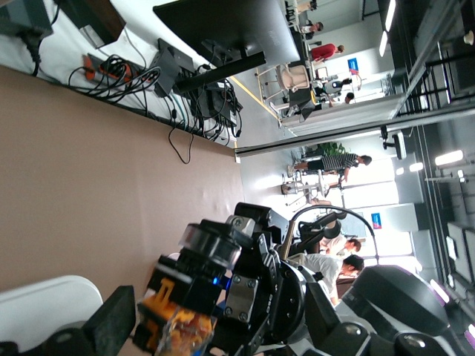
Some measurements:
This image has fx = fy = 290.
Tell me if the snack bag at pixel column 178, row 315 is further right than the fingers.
No.
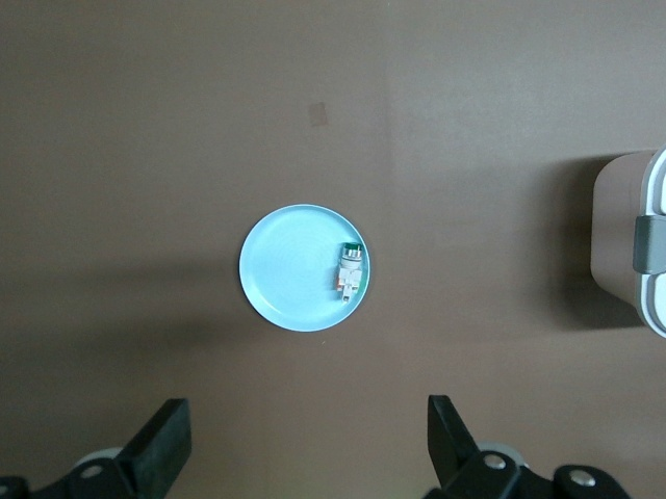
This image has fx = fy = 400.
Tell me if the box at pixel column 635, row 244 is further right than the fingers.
Yes.
